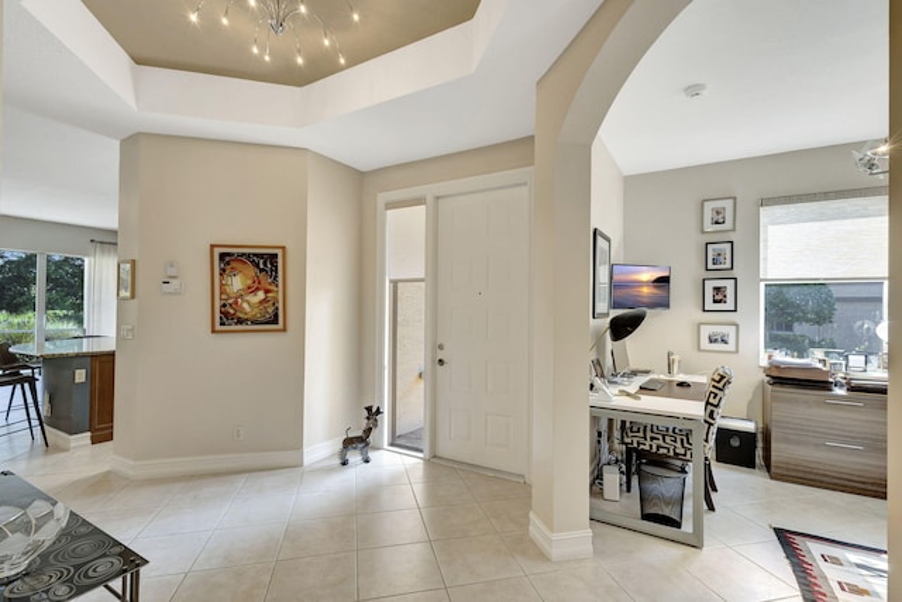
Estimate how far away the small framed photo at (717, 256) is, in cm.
386.3
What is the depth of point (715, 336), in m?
3.855
